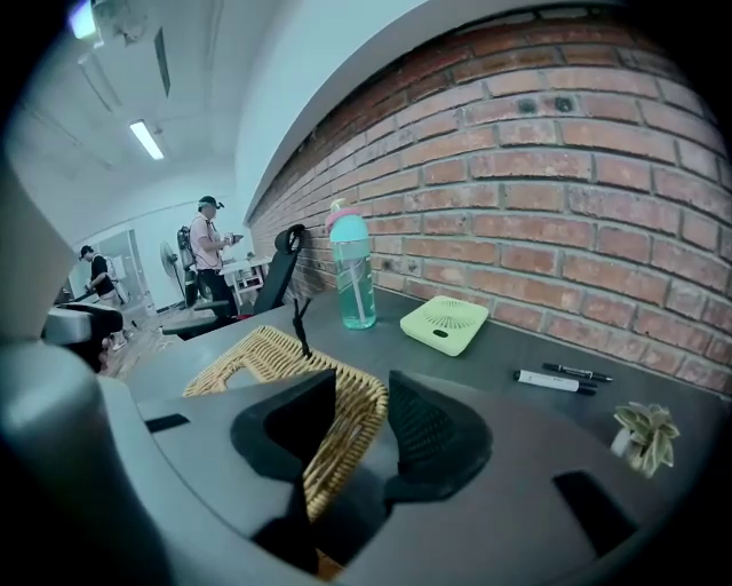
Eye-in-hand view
> From the camera, how far is the surface at (347, 175)? Answer in a sentence.
Its depth is about 56.9 centimetres.
> From the camera, how far is the surface at (523, 313)? Answer in a sentence.
Its depth is about 28.8 centimetres.
> From the camera, how far is the surface at (251, 197)? Answer in a sentence.
Its depth is about 155.5 centimetres.
> From the camera, how far is the surface at (451, 174)? Answer in a sentence.
Its depth is about 32.0 centimetres.
> From the camera, how far is the surface at (246, 165)? Answer in a sentence.
Its depth is about 148.1 centimetres.
> From the camera, how far is the surface at (431, 321)? Answer in a sentence.
Its depth is about 32.7 centimetres.
> What's the depth of the surface at (347, 331) in this frame? Tell me briefly.
Somewhere near 38.4 centimetres.
